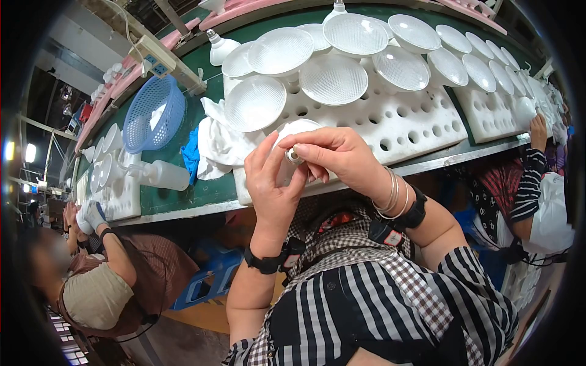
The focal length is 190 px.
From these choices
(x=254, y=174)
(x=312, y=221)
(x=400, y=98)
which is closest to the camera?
(x=254, y=174)

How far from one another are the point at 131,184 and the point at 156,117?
0.237m

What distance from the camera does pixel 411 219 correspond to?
0.736ft

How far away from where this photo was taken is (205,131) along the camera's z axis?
1.166 feet

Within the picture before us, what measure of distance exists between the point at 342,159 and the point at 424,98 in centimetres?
32.6

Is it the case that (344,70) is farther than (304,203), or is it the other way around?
(304,203)

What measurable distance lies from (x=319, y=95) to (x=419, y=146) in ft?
0.744

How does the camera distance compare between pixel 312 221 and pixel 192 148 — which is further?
pixel 312 221

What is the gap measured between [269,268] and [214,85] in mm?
509

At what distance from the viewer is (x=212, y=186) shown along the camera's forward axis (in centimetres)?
42.4

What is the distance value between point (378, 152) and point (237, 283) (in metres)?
0.355

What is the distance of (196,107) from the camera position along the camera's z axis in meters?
0.475

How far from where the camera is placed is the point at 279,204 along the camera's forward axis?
248 mm

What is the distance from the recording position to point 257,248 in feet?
0.911

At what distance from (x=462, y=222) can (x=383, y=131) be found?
0.753m

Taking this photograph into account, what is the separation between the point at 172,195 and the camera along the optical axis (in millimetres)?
450

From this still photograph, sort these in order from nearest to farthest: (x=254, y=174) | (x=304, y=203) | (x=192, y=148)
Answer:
(x=254, y=174) → (x=192, y=148) → (x=304, y=203)

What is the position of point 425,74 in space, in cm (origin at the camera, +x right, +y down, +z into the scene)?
(25.2, -20.5, 24.5)

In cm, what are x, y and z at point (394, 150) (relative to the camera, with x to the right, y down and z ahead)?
(19.6, -6.1, 32.2)

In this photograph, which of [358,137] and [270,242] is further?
[270,242]

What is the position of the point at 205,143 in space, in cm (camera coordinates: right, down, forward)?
(-18.2, -8.1, 35.2)

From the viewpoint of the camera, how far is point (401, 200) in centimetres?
21.4

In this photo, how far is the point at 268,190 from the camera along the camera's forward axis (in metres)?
0.243
